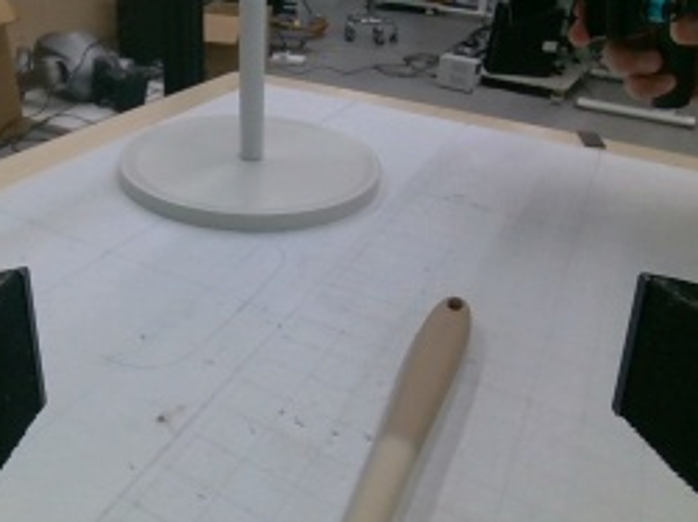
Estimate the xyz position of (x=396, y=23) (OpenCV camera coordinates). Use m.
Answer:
(0.298, -1.568, 4.049)

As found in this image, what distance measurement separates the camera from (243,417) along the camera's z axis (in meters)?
0.261

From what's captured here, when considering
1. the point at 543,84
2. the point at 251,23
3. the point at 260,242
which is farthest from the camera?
the point at 543,84

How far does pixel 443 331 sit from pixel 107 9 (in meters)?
3.108

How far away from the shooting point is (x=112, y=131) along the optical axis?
1.863 ft

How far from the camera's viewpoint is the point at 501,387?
302 millimetres

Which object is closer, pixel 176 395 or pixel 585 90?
pixel 176 395

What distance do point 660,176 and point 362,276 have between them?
345mm

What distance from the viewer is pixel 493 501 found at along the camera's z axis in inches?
9.57

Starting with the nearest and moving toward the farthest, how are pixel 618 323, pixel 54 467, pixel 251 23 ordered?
pixel 54 467 < pixel 618 323 < pixel 251 23

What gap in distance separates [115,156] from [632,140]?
251.1 centimetres

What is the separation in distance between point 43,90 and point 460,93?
1.888 meters

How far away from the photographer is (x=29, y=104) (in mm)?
2264

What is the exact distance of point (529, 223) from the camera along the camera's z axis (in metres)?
0.459

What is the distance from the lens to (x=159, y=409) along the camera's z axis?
10.17 inches

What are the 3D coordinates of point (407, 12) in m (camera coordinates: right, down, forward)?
(0.386, -1.709, 4.224)

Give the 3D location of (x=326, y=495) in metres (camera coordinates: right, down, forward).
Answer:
(-0.009, 0.091, 0.234)

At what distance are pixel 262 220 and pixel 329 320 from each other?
0.346ft

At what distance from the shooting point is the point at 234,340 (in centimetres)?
30.5

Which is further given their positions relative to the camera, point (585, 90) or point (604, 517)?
point (585, 90)

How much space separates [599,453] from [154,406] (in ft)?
0.632

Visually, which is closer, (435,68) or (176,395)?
(176,395)

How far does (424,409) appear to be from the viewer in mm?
266
